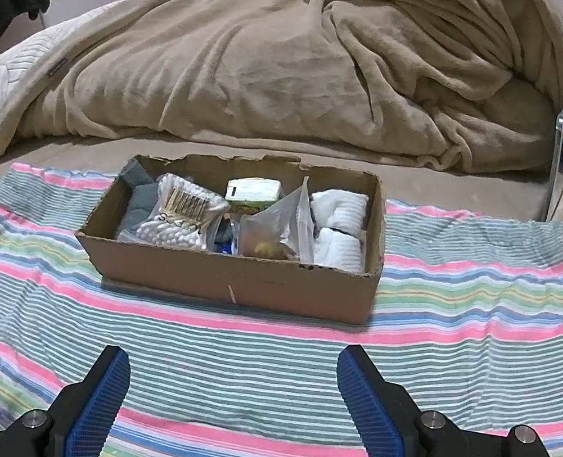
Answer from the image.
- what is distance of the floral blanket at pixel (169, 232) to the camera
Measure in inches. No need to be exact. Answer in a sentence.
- I can't see the floral blanket here.
- Compute the depth of the striped cloth at pixel (266, 383) in camera coordinates. Measure in inches. No need to be exact. Answer in a sentence.
- The striped cloth at pixel (266, 383) lies at roughly 9in from the camera.
- Is there a small green-and-white packet in this image?
- Yep
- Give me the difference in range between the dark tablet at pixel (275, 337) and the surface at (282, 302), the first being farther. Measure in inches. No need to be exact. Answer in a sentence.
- I'd need a view that shows the dark tablet, and this one doesn't.
- Estimate how far the surface at (342, 415) lies from the surface at (227, 120) in the physical scene. Measure in inches. No need to be exact. Tell me briefly.
- Straight-line distance, the surface at (227, 120) to the surface at (342, 415): 17in.
- What is the true 3D distance from the surface at (128, 446) to the surface at (190, 207) (inches)? No need to be exact. Answer in a sentence.
- The estimated distance from the surface at (190, 207) to the surface at (128, 446) is 8in.
- Point to a big heaped tan blanket.
- (295, 58)
